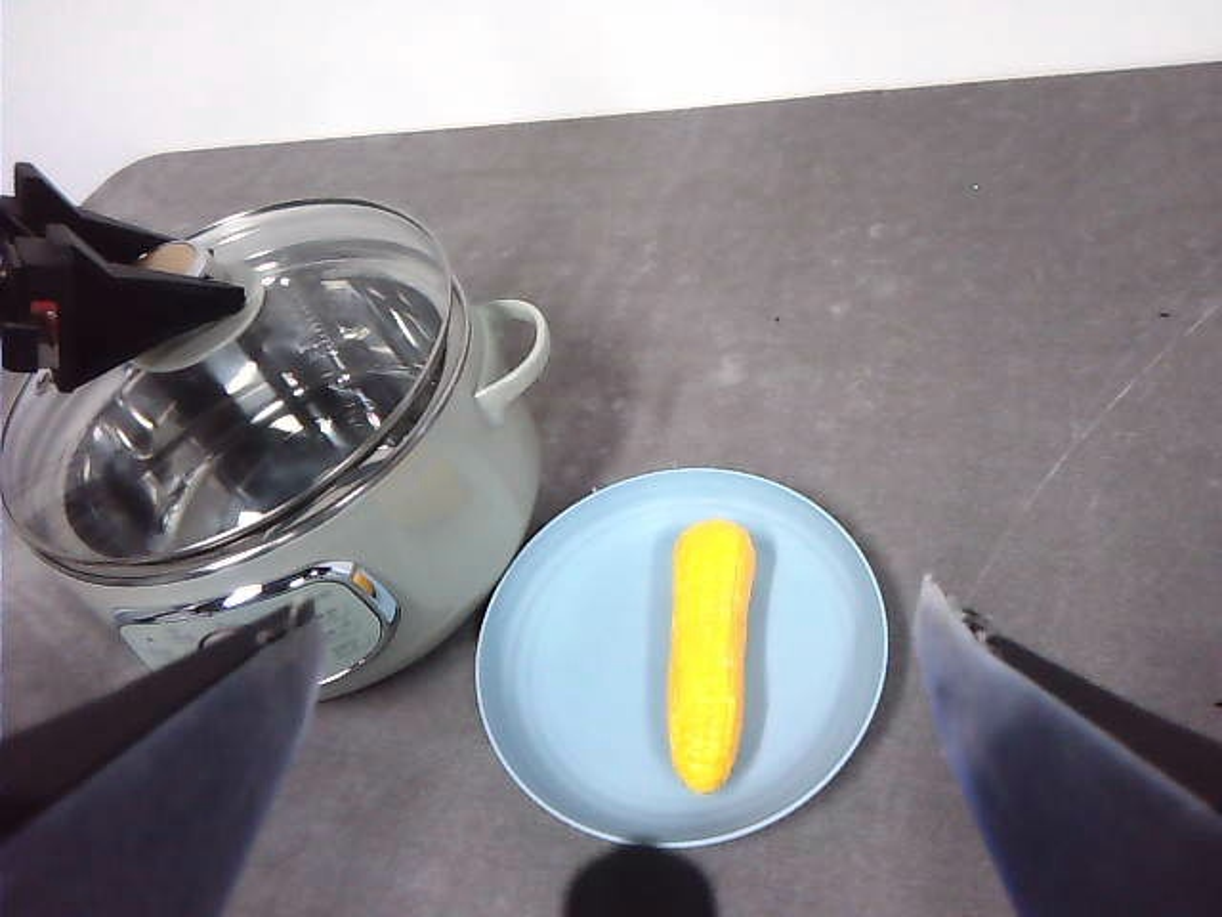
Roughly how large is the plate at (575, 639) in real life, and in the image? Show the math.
Actual size ≈ 19.7 cm
Opposite edges: (478, 657), (884, 657)
Apparent size = 884 - 478 = 406 px
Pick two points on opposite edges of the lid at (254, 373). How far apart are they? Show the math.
Actual size ≈ 23.9 cm
Opposite edges: (46, 555), (422, 228)
Apparent size = √((422 - 46)² + (555 - 228)²) = 498 px
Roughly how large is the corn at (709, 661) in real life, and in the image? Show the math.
Actual size ≈ 12.9 cm
Opposite edges: (702, 792), (717, 521)
Apparent size = √((717 - 702)² + (792 - 521)²) = 271 px
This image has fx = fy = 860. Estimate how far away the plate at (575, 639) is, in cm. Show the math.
Distance from the camera = focal length · actual size / apparent size = 860 · 19.7 / 406 = 41.7 cm
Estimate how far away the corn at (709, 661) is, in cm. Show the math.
Distance from the camera = focal length · actual size / apparent size = 860 · 12.9 / 271 = 40.9 cm
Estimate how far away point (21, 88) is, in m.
0.979
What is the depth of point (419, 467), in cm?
39.0
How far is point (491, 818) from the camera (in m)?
0.402
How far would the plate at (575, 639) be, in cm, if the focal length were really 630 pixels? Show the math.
Distance from the camera = focal length · actual size / apparent size = 630 · 19.7 / 406 = 30.6 cm
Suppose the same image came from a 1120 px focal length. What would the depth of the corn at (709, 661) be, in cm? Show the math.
Distance from the camera = focal length · actual size / apparent size = 1120 · 12.9 / 271 = 53.3 cm
